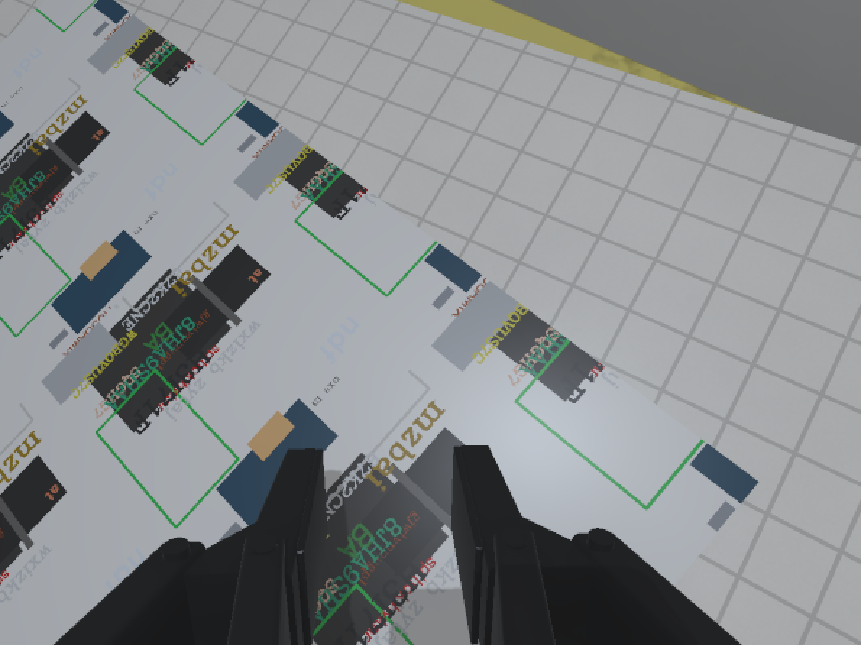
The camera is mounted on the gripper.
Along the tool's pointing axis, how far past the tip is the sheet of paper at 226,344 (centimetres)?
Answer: 4.5
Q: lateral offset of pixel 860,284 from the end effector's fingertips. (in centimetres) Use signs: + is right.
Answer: 11.7
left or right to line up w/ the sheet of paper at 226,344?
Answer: left
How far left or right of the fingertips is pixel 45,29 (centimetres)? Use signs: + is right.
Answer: -13.2
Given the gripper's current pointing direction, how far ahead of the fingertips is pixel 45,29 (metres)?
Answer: 0.141
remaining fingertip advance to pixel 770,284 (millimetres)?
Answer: 23
